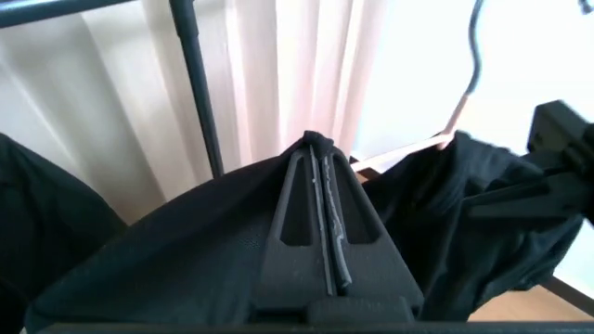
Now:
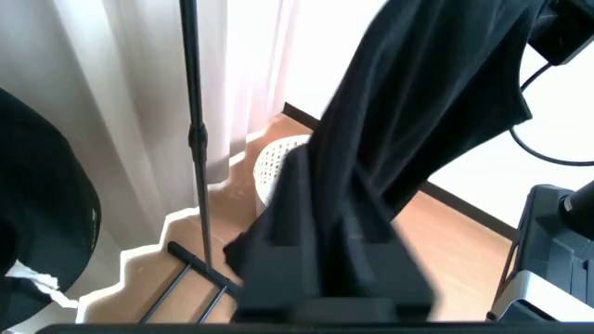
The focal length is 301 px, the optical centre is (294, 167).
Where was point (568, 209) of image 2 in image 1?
out of view
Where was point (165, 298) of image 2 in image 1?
out of view
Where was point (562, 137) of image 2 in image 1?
out of view
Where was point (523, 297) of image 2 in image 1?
out of view
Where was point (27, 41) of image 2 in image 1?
[96, 123]
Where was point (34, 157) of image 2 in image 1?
[79, 222]
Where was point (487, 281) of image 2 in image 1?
out of view
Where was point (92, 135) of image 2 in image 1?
[147, 194]
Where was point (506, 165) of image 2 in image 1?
out of view
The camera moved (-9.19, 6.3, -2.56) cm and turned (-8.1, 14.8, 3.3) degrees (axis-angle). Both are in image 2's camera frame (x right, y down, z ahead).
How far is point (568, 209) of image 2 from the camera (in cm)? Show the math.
In image 1: out of view, so can't triangulate
Depth by eye ≈ 47.7 cm
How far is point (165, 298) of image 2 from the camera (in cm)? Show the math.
In image 1: out of view, so can't triangulate
Depth by eye ≈ 110.6 cm
